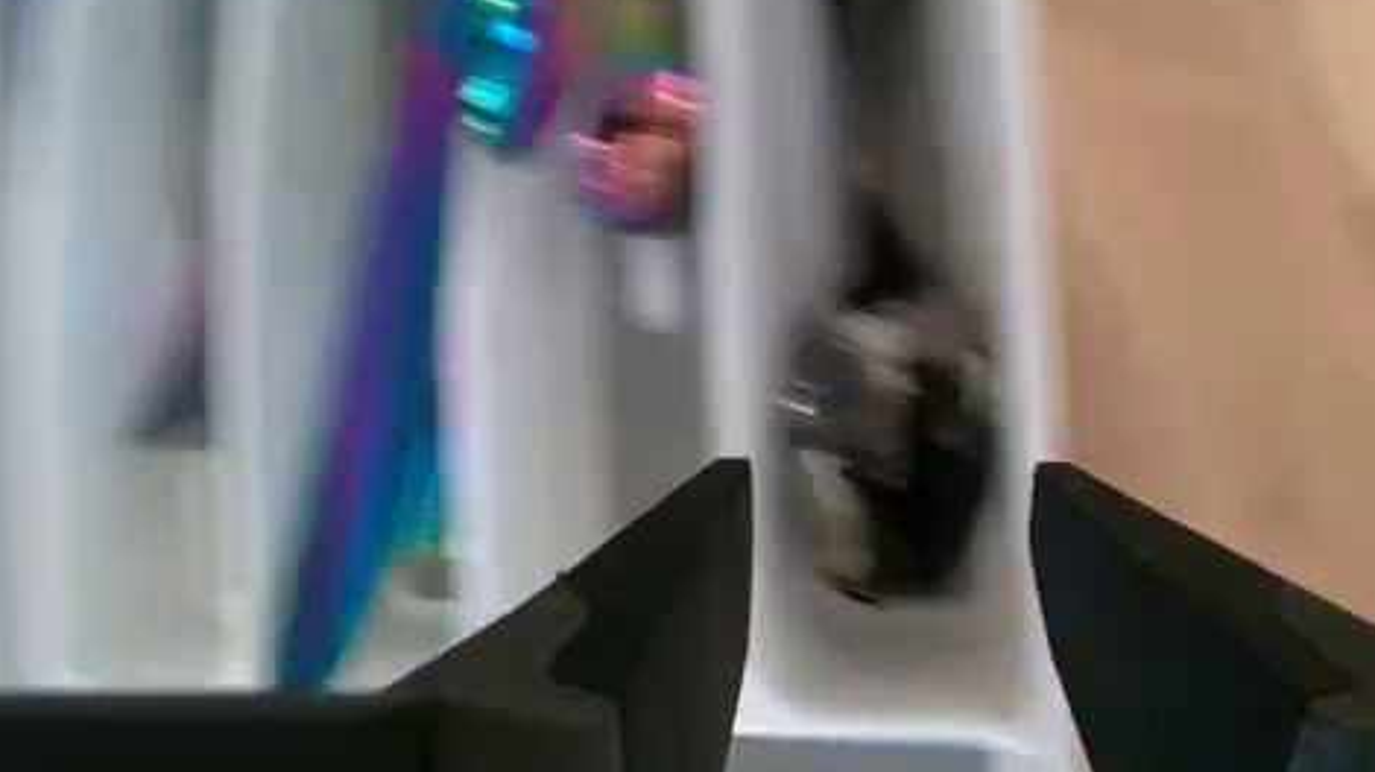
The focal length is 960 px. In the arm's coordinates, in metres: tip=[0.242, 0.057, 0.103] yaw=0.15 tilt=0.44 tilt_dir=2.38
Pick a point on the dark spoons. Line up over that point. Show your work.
Dark spoons: at (887, 437)
Going straight down, the gripper lands at: (978, 425)
Gap right in the picture ≈ -0.018 m
Gap up in the picture ≈ -0.002 m
Picture right, in the arm's axes = (cos(yaw), sin(yaw)) = (cos(0.15), sin(0.15)) = (0.989, 0.149)
Picture up, in the arm's axes = (-sin(yaw), cos(yaw)) = (-0.149, 0.989)
Move = gap right × picture right + gap up × picture up = -0.018 × (0.989, 0.149) + (-0.002) × (-0.149, 0.989) = (-0.018, -0.005) m
Goal = tip + move = (0.242, 0.057) + (-0.018, -0.005) = (0.224, 0.052) m
Distance to move = √((-0.018)² + (-0.005)²) = 0.019 m
Already lined up (within 0.02 m)? 0.019 < 0.02, so yes
